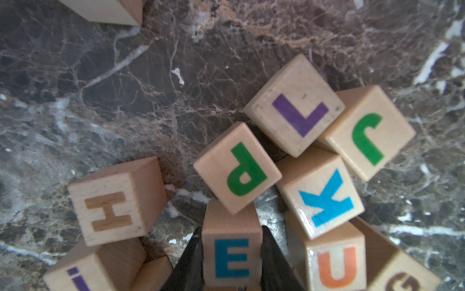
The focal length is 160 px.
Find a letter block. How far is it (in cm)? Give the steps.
Location: (235, 166)
Edges: (210, 188), (262, 147)
Size in pixels = √((262 - 210)² + (188 - 147)²) = 66 px
Actual size ≈ 2.9 cm
Distance = focal length × actual size / size in pixels = 160 × 2.9 / 66 = 7.0 cm
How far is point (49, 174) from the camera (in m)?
0.101
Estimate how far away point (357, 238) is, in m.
0.078
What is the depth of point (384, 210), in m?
0.108
